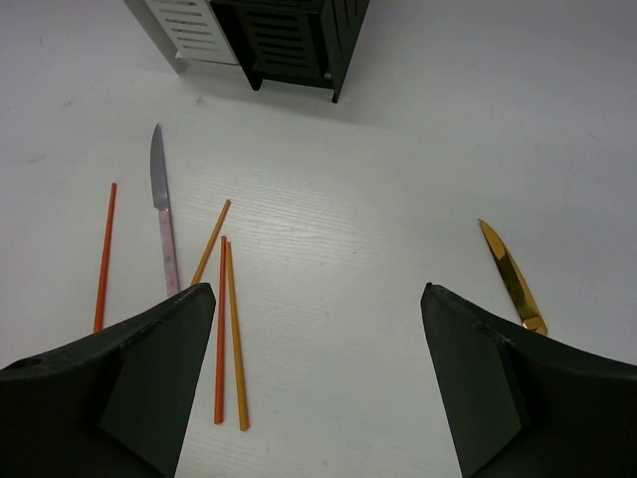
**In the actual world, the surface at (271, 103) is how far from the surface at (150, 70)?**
I get 0.182 m.

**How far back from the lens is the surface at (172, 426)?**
The depth is 0.109 m.

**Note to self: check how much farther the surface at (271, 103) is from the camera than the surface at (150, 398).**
0.372 m, approximately.

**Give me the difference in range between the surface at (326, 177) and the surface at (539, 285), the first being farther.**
Looks like 0.068 m.

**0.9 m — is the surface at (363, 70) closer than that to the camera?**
Yes

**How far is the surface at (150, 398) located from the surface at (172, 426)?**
Roughly 0.019 m.

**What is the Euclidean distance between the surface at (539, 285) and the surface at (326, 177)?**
Roughly 0.233 m in a straight line.

